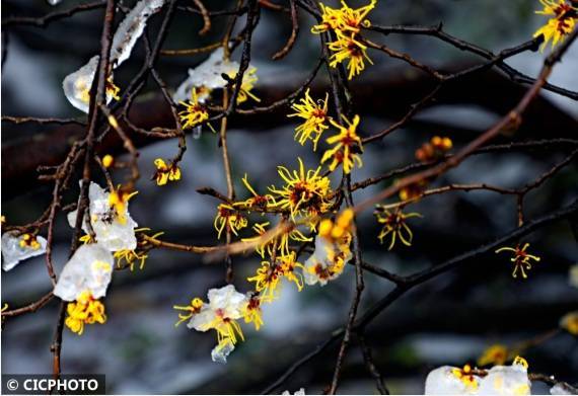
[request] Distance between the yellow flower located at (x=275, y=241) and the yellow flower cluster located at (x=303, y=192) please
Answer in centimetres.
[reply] Somewhere around 3.2cm.
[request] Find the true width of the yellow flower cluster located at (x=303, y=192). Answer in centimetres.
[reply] Something like 3.3cm.
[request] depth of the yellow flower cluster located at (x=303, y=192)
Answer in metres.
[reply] Maybe 0.621m.
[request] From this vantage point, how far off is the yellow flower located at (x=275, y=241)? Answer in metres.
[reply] 0.606m.
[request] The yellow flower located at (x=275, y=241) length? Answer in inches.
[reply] It's 1.4in long.
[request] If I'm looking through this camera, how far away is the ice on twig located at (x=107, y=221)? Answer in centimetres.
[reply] That's 60.4cm.
